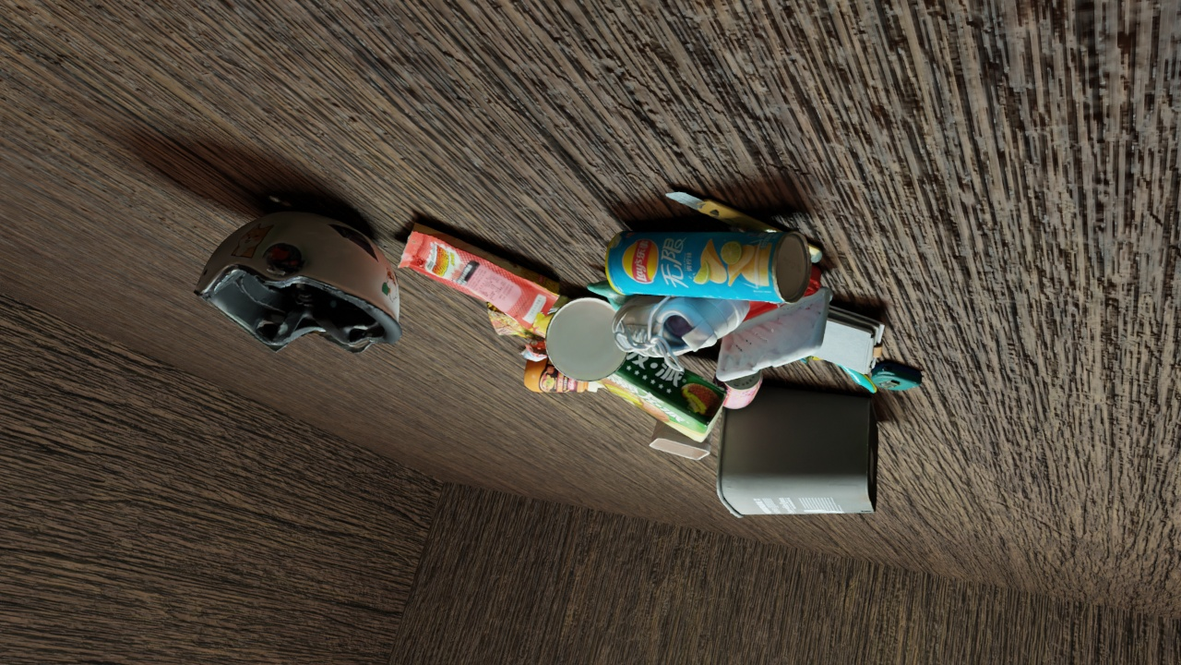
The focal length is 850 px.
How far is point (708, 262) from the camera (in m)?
0.834
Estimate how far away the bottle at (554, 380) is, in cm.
148.3
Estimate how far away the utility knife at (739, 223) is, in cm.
85.1
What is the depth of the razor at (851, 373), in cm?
113.9
